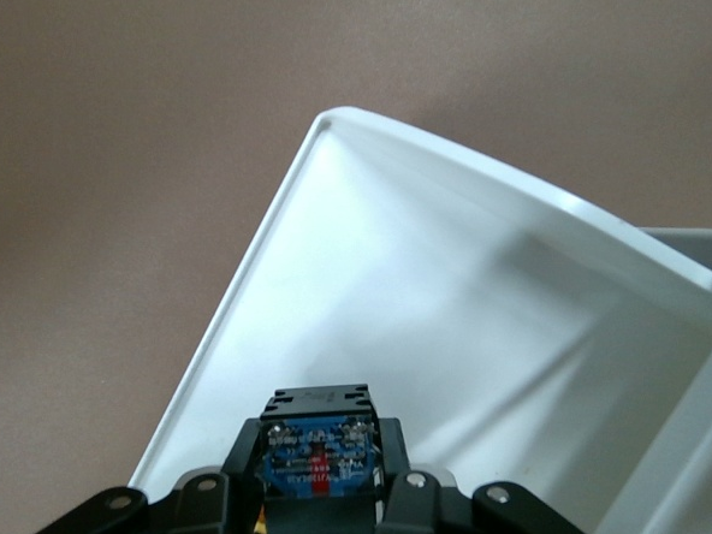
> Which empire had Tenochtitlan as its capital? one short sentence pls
Tenochtitlan was the capital of the Aztec Empire.
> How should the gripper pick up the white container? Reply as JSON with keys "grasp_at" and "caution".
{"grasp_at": "the raised rim, with one finger on each side of the wall", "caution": "close gently and lift slowly so it doesn't tip"}
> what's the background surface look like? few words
Plain, smooth brownish surface
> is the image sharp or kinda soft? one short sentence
It's a bit soft and grainy overall.
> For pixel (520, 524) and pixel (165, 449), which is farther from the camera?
pixel (165, 449)
